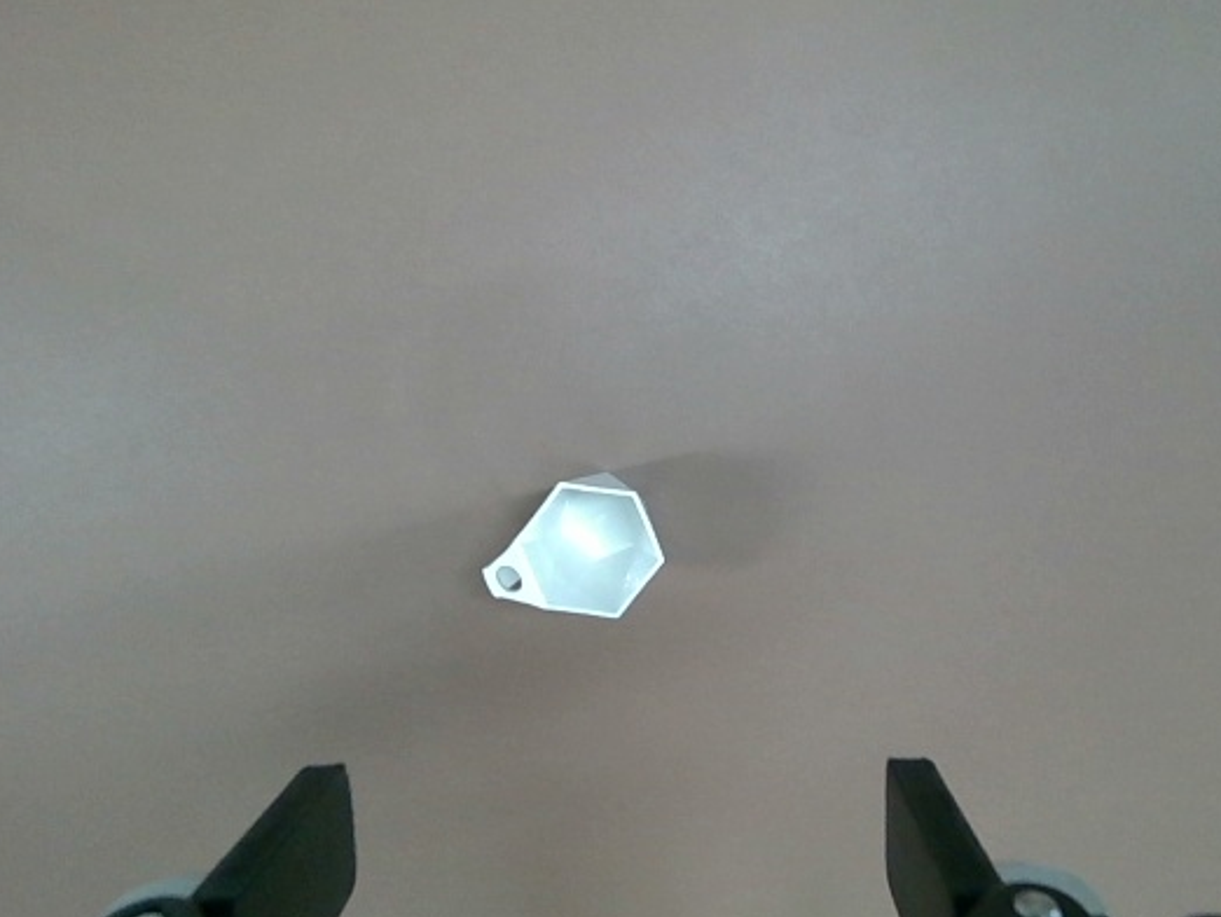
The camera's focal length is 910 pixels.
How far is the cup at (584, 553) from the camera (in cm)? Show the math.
Real span ≈ 10.1 cm
Edge pixels: (541, 607), (635, 493)
Span in the image = √((635 - 541)² + (607 - 493)²) = 148 px
Distance = focal length · real span / span in the image = 910 · 10.1 / 148 = 62.1 cm
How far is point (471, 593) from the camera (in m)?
0.638
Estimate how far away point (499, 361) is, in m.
0.619
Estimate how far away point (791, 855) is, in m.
0.660
